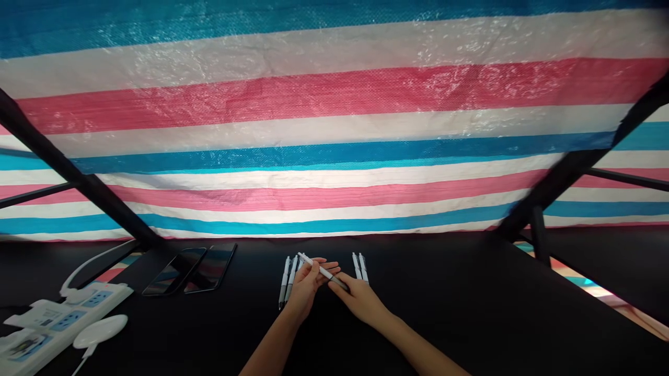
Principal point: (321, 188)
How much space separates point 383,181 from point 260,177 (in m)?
0.27

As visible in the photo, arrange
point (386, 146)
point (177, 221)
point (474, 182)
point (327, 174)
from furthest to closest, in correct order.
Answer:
point (177, 221), point (474, 182), point (327, 174), point (386, 146)

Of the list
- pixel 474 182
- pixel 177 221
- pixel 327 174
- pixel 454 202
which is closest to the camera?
pixel 327 174

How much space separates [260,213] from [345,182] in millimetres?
235

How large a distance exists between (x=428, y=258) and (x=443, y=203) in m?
0.38

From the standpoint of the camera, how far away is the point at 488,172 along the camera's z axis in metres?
0.37

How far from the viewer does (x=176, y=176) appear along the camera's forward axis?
0.40 meters

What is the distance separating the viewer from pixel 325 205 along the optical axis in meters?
0.39

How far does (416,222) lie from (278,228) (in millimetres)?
391

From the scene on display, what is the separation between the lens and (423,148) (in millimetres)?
304

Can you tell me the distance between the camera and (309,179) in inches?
14.07

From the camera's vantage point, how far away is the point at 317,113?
0.27 meters

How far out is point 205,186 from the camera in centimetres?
39.4

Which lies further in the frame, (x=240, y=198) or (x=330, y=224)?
(x=330, y=224)

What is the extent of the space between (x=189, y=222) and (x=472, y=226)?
0.87 metres

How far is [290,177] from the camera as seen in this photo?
362 millimetres

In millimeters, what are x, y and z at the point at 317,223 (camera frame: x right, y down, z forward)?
(-10, 129, 455)

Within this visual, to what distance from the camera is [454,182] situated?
0.38 metres

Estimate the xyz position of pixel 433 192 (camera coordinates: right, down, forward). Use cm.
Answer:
(26.8, 1.3, 39.1)

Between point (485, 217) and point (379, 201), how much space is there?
377mm

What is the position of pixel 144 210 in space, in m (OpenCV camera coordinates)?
(-0.521, 0.084, 0.484)

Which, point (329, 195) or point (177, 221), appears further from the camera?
point (177, 221)

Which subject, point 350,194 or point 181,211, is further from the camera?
point 181,211
